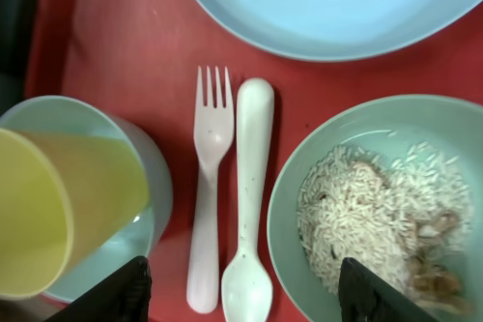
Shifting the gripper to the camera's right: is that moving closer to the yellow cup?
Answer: No
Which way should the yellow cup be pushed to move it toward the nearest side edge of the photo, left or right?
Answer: Left
